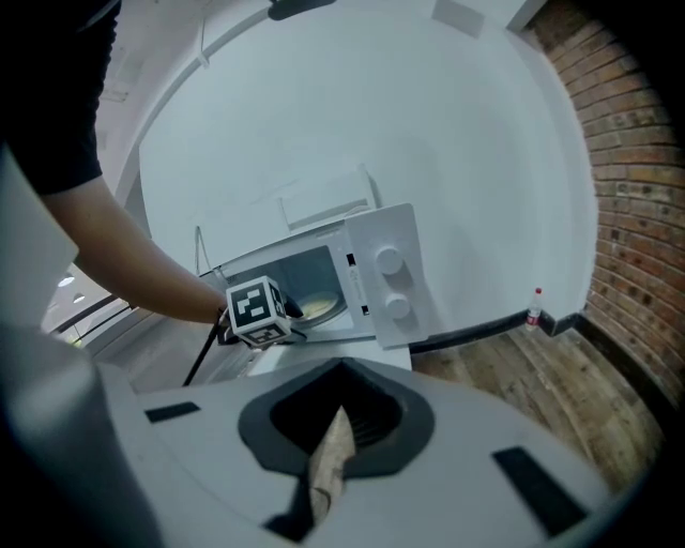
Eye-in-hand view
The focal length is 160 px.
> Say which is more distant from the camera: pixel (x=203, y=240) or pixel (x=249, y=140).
Farther: pixel (x=203, y=240)
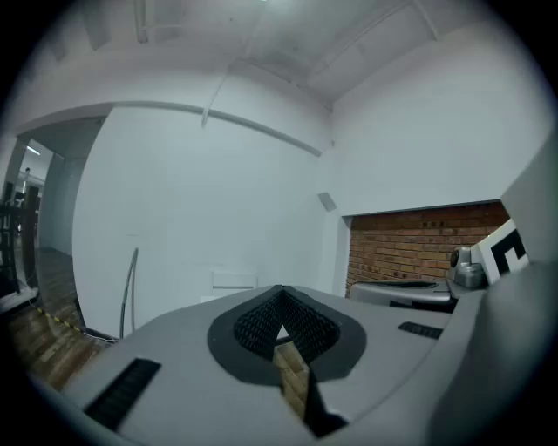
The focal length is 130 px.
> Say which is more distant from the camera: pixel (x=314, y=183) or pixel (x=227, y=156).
Farther: pixel (x=314, y=183)
